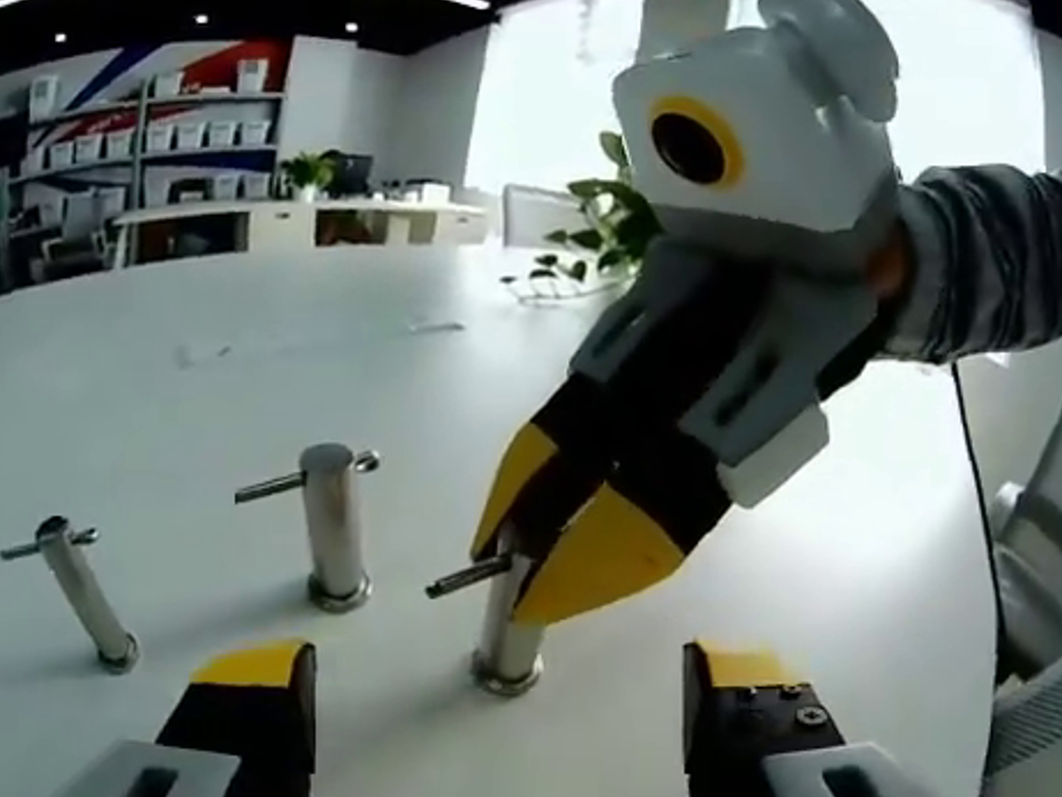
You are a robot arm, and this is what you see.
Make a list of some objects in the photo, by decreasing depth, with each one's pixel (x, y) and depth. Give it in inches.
- white storage bin: [254, 187], 163.6 in
- white storage bin: [254, 132], 151.7 in
- white storage bin: [252, 74], 138.8 in
- white storage bin: [190, 137], 136.0 in
- white storage bin: [157, 134], 127.7 in
- white storage bin: [118, 143], 119.7 in
- green potted plant: [305, 173], 108.7 in
- gray mesh chair: [531, 215], 62.9 in
- green potted plant: [620, 226], 27.7 in

